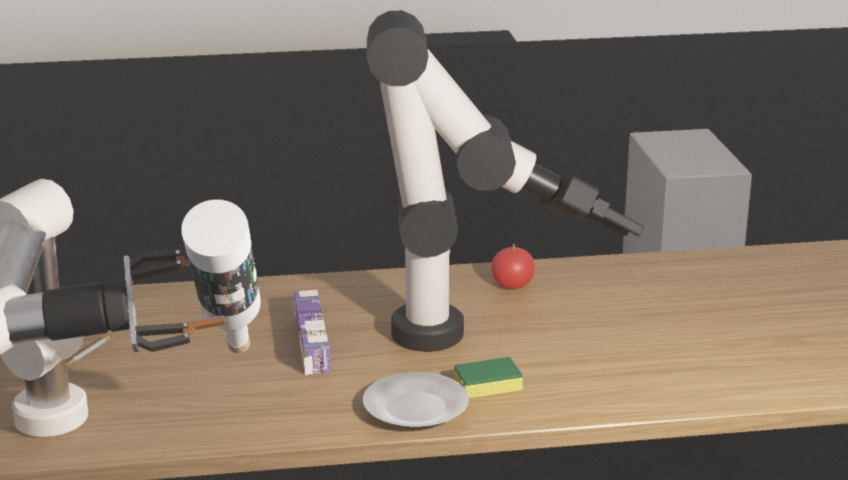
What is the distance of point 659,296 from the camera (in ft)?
7.762

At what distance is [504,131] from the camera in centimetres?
213.0

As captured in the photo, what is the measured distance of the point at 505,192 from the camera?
432.0 centimetres

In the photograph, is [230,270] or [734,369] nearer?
[230,270]

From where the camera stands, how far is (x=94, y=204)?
5.040m

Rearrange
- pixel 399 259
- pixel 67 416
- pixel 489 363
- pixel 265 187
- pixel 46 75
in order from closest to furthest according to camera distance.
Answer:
pixel 67 416 → pixel 489 363 → pixel 399 259 → pixel 265 187 → pixel 46 75

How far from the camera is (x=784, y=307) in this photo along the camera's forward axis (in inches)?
91.65

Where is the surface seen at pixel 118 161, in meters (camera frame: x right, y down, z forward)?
(-1.157, -0.297, 5.423)

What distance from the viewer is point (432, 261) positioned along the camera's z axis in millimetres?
2155

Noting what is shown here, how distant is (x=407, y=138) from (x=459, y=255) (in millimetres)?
2323

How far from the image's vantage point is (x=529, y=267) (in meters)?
2.363

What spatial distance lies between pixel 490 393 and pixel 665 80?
4446 mm

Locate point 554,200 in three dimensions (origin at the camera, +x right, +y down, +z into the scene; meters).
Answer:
(0.195, -0.059, 2.135)

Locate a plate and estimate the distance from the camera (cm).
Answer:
[416,399], 205.7 cm

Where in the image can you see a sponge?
(489, 377)

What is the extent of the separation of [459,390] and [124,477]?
48.4 centimetres

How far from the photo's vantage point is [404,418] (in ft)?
6.592

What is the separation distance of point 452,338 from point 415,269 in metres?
0.125

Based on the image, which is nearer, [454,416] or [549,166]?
[454,416]
